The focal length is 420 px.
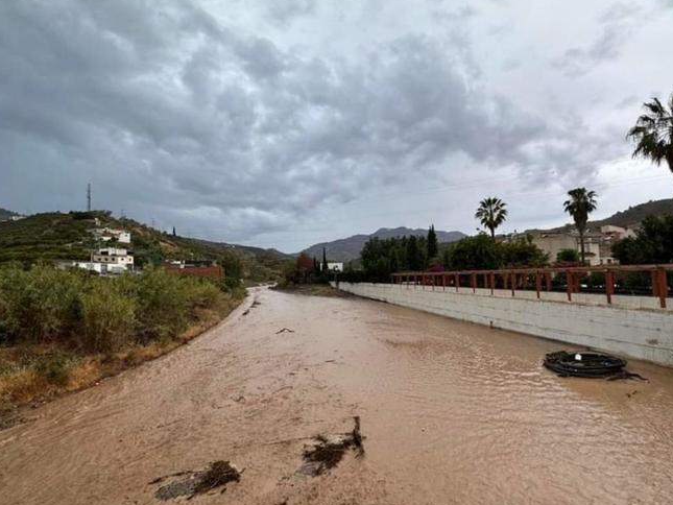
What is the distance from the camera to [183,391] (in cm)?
929

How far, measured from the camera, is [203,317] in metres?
23.2

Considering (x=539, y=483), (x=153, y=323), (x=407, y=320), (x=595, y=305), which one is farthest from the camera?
(x=407, y=320)

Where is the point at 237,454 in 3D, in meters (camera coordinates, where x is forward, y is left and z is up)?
(5.58, 1.28, -2.65)

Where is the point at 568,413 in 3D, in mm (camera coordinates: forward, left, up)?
(6654, -3879, -2697)

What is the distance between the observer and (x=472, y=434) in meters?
5.99

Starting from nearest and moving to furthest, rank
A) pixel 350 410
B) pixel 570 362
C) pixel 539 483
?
1. pixel 539 483
2. pixel 350 410
3. pixel 570 362

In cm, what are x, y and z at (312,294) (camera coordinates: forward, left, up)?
(5917, 319, -600)

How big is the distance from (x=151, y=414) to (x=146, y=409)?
0.40 metres

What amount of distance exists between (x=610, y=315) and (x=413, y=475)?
866cm

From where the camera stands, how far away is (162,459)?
5.60m

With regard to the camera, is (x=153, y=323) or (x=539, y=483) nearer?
(x=539, y=483)

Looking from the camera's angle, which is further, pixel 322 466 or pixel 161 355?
pixel 161 355

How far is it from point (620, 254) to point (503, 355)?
16481mm

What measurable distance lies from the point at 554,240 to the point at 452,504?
2101 inches

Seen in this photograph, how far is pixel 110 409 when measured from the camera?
26.7ft

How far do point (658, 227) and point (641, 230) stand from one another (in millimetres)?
2248

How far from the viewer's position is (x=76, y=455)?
19.7 feet

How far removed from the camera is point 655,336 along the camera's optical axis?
894 cm

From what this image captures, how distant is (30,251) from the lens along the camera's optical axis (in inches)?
2266

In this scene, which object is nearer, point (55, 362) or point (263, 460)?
point (263, 460)

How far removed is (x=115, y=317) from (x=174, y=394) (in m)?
4.32

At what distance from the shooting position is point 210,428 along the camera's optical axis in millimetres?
6747
